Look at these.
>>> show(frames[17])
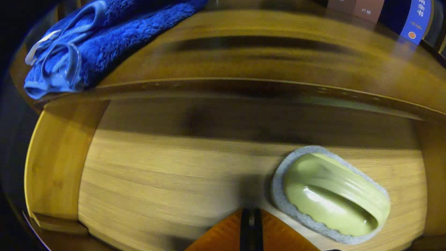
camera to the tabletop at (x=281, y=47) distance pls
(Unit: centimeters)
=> 8
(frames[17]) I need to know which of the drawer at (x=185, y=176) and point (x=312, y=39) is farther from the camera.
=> drawer at (x=185, y=176)
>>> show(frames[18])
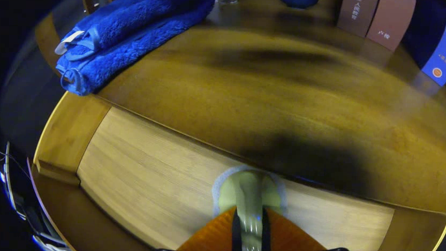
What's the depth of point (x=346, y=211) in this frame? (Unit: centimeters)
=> 13
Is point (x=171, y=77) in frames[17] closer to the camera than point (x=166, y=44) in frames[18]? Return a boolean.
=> true
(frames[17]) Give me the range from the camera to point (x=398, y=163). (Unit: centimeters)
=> 13
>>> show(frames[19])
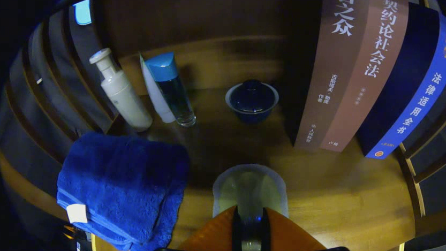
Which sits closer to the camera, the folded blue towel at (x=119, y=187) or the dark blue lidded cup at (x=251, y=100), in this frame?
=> folded blue towel
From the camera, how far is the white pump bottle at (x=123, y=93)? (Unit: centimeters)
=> 24
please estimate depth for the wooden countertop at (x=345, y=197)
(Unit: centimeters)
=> 16
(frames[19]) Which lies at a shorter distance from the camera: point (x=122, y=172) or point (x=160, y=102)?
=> point (x=122, y=172)
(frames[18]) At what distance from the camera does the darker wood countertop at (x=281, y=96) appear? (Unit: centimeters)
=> 9
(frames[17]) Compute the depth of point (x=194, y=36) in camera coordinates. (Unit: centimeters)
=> 10
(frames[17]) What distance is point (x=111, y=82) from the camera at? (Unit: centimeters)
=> 8
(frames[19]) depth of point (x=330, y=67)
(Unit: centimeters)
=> 12
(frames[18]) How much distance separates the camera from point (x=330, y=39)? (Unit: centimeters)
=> 12
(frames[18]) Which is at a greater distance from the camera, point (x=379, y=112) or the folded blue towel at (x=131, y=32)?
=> folded blue towel at (x=131, y=32)
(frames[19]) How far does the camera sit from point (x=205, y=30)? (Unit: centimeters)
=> 25
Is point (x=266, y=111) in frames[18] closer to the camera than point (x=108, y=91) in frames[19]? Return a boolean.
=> true
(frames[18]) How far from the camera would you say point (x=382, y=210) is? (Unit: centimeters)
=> 12
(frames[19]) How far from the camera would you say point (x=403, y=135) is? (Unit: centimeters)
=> 13
